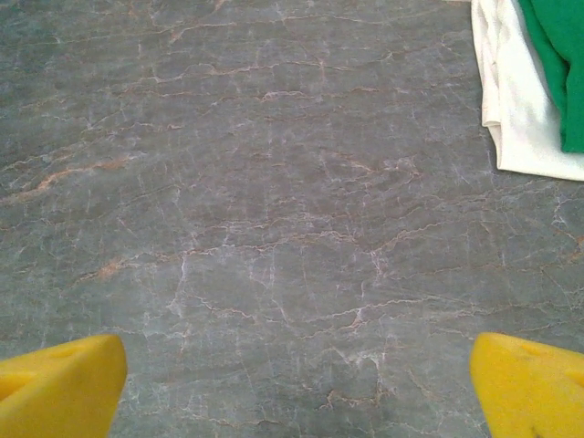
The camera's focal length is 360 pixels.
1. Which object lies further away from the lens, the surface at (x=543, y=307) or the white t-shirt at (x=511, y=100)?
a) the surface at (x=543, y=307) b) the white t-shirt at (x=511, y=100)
b
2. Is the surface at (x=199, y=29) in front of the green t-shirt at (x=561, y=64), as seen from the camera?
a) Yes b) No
b
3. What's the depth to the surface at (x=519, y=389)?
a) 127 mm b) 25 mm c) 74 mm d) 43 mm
c
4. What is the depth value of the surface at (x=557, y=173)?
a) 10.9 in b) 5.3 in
a
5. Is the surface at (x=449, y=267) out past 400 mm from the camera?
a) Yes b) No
b
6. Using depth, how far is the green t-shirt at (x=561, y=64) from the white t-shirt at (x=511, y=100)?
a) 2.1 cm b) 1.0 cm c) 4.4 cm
c
